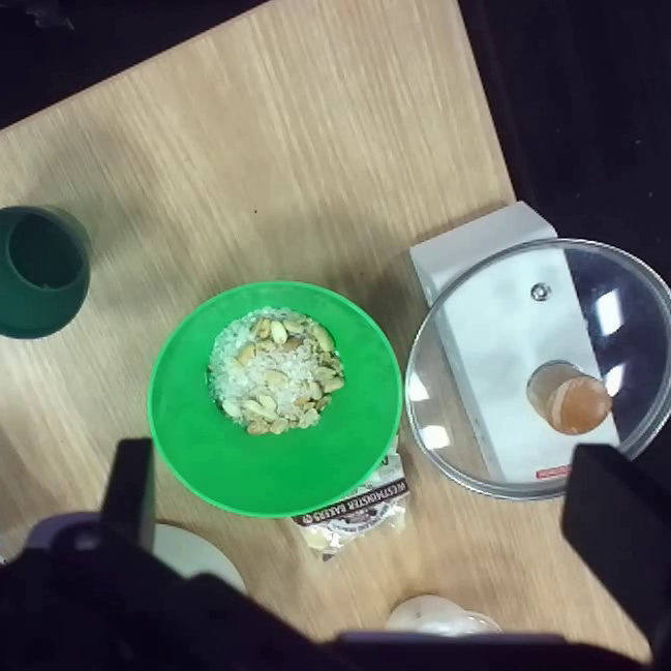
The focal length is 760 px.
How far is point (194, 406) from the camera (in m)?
0.519
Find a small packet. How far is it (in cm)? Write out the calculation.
Position in the image: (365, 508)
Edge pixels: (312, 548), (405, 480)
Size in the image = √((405 − 312)² + (548 − 480)²) = 115 px
Actual size ≈ 8.5 cm
Distance from the camera = focal length × actual size ÷ size in the image = 760 × 8.5 ÷ 115 = 56.2 cm
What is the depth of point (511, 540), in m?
0.593
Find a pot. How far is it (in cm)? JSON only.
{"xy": [195, 553], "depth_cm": 56.6}
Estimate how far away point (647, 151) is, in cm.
134.4
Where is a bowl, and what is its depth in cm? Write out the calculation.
Position in the image: (275, 482)
Edge pixels: (148, 400), (402, 400)
Size in the image = 402 − 148 = 254 px
Actual size ≈ 16.1 cm
Distance from the camera = focal length × actual size ÷ size in the image = 760 × 16.1 ÷ 254 = 48.2 cm
